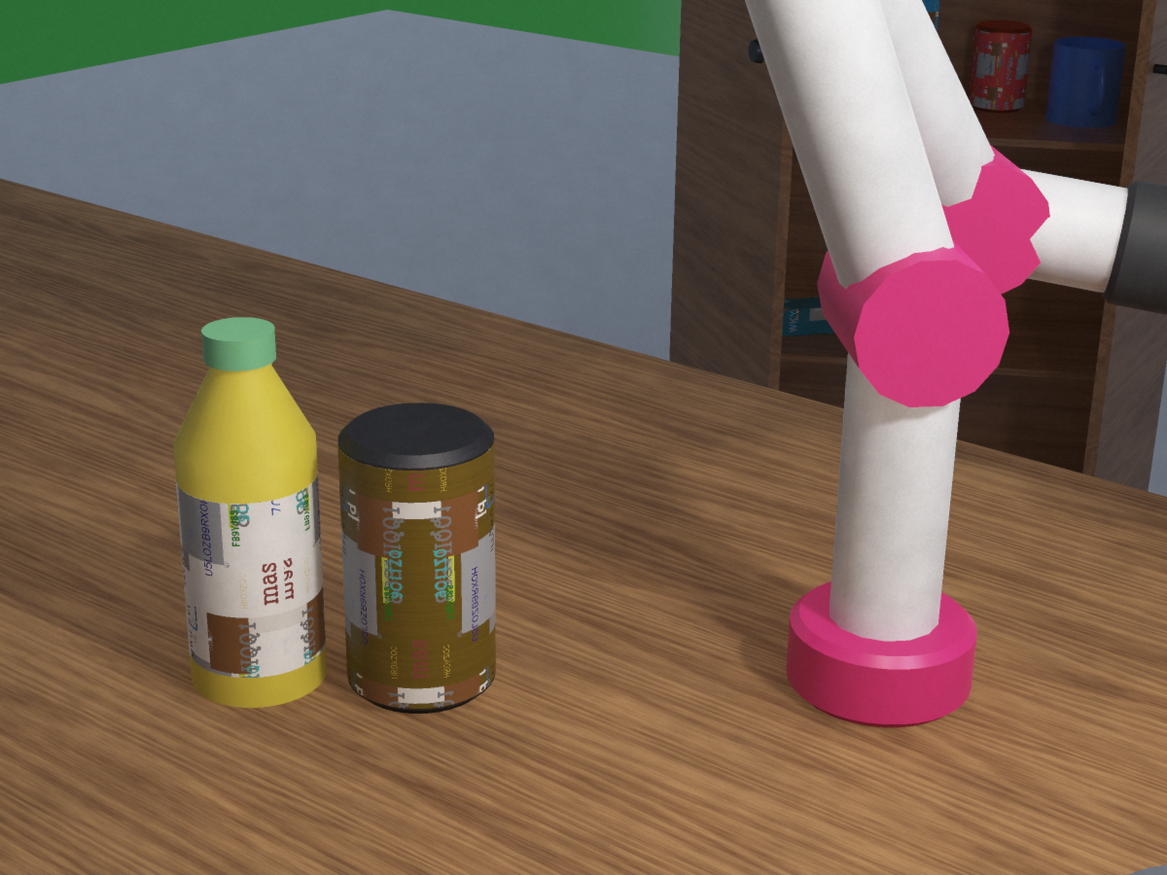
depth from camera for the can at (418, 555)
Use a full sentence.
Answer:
The distance from the camera to the can at (418, 555) comes out to 77.3 cm.
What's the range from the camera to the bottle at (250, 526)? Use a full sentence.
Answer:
The distance from the camera to the bottle at (250, 526) is 77.7 cm.
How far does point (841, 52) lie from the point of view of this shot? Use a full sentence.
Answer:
The distance from the camera to point (841, 52) comes out to 69.8 cm.
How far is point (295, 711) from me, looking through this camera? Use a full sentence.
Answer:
The photo places point (295, 711) at a depth of 80.8 cm.
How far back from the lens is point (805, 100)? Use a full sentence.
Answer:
From the viewpoint of this photo, point (805, 100) is 71.1 cm away.
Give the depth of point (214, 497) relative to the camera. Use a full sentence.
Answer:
From the viewpoint of this photo, point (214, 497) is 77.2 cm away.
